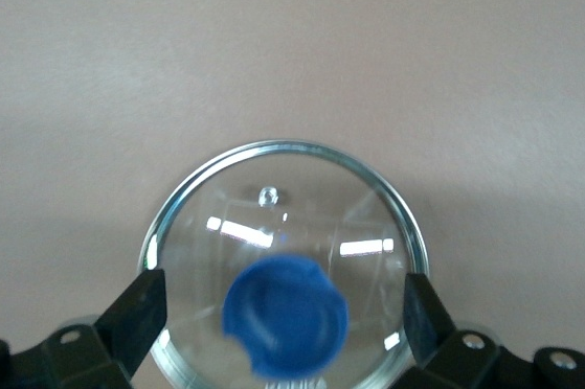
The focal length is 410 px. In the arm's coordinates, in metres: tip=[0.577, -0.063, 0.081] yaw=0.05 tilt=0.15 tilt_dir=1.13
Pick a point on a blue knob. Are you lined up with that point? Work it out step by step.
Blue knob: at (284, 315)
Going straight down, the gripper lands at: (285, 276)
Gap right in the image: about -0.001 m
Gap up in the image: about -0.018 m
Image right, in the arm's axes = (cos(yaw), sin(yaw)) = (cos(0.05), sin(0.05)) = (0.999, 0.050)
Image up, in the arm's axes = (-sin(yaw), cos(yaw)) = (-0.050, 0.999)
Move = gap right * image right + gap up * image up = -0.001 * (0.999, 0.050) + (-0.018) * (-0.050, 0.999) = (0.000, -0.018) m
Target = tip + move = (0.577, -0.063) + (0.000, -0.018) = (0.577, -0.081) m
Length of the move = sqrt(0.000^2 + (-0.018)^2) = 0.018 m
Lined up (within 0.02 m)? 0.018 < 0.02, so yes
